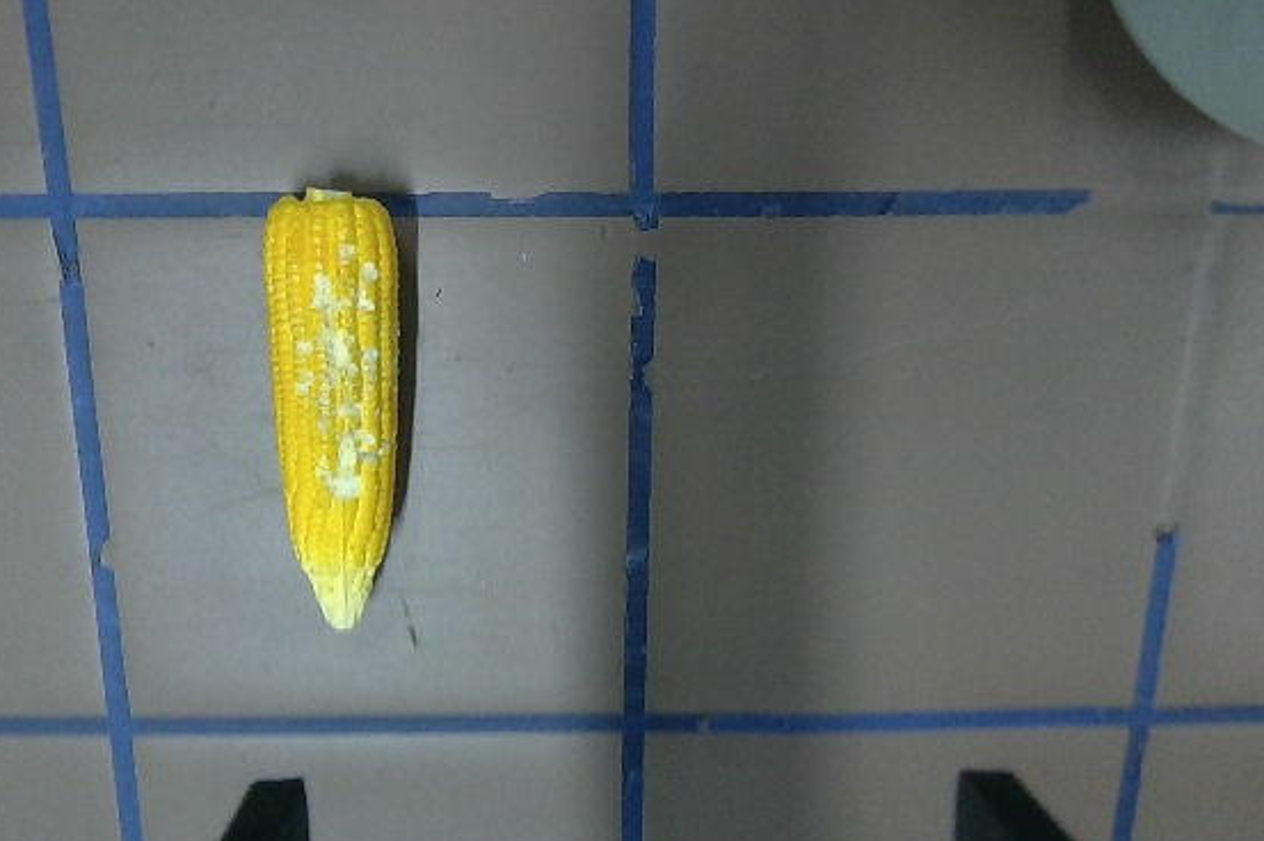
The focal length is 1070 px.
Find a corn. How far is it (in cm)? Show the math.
Location: (330, 243)
Opposite edges: (275, 410), (396, 410)
Apparent size = 396 − 275 = 121 px
Actual size ≈ 4.7 cm
Depth = focal length × actual size / apparent size = 1070 × 4.7 / 121 = 41.6 cm
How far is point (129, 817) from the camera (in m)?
0.521
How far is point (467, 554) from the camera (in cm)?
48.5
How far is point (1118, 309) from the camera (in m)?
0.456
